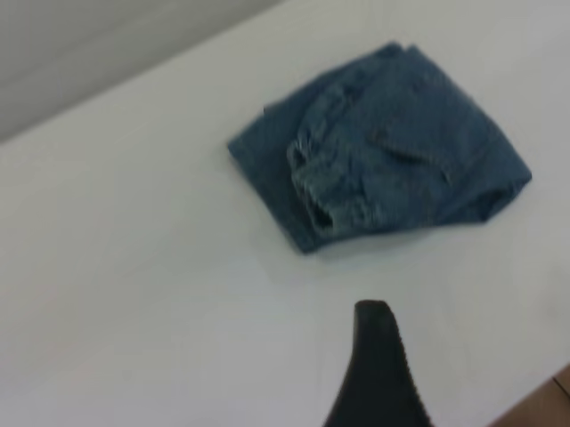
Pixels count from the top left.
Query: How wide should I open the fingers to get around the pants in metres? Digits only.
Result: 0.257
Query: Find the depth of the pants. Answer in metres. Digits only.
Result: 0.591
